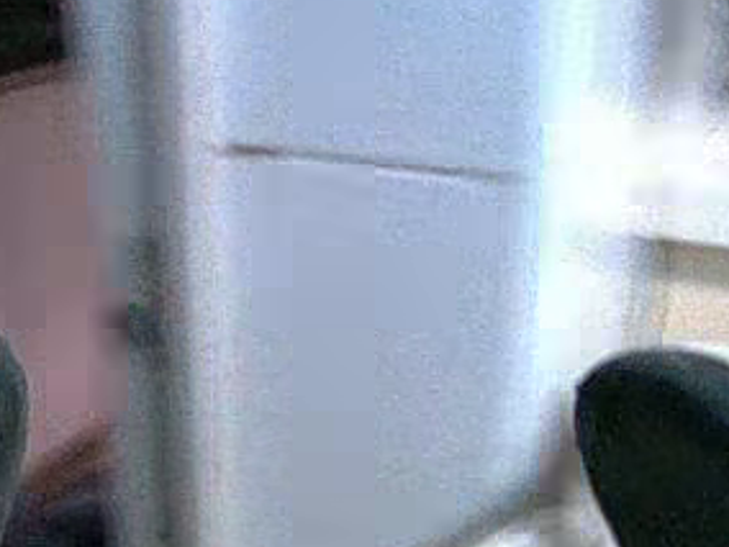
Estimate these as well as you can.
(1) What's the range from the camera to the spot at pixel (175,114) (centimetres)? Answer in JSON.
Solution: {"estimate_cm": 41.4}
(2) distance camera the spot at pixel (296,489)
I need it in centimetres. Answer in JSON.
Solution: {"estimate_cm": 46.6}
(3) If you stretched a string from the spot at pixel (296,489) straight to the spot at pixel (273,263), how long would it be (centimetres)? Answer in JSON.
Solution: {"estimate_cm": 10.7}
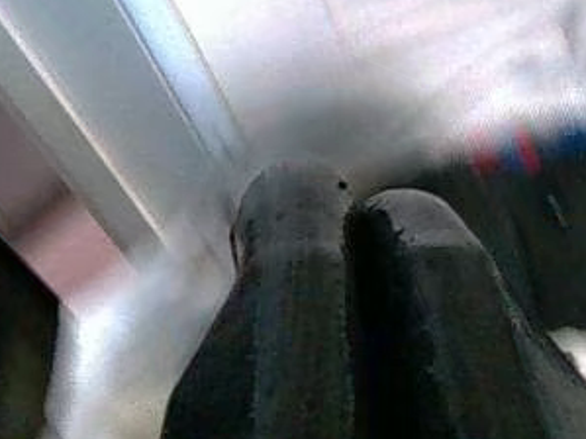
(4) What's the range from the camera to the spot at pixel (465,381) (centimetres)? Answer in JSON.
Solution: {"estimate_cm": 6.1}
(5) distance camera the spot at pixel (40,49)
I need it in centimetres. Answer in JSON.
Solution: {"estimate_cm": 32.6}
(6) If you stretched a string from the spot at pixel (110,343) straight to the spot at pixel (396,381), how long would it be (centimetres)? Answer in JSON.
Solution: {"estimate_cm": 15.1}
